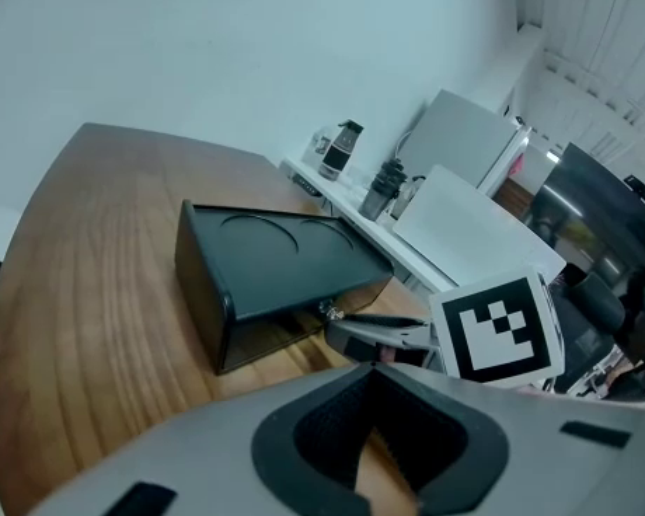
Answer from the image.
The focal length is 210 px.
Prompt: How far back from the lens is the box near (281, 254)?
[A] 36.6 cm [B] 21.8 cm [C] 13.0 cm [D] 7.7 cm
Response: B

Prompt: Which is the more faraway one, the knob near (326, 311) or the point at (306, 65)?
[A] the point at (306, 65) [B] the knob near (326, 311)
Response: A

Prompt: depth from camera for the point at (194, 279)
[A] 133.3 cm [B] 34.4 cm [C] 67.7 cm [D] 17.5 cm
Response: D

